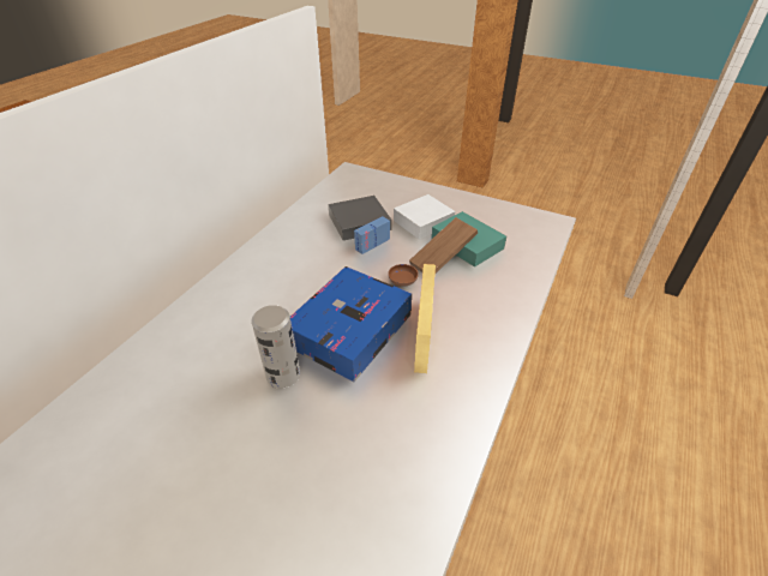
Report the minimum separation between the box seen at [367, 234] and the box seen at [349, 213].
11 mm
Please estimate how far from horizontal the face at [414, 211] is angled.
0 degrees
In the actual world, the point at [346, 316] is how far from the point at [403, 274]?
202 mm
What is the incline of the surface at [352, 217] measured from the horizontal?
0 degrees
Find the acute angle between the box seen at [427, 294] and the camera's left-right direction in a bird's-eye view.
83 degrees
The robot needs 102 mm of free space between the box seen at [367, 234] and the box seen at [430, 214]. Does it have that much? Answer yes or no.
No
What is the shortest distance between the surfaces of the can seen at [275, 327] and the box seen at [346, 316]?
23 mm
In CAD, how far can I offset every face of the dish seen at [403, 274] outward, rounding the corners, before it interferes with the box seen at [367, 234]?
84 mm
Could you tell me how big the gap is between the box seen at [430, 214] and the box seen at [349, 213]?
18 mm
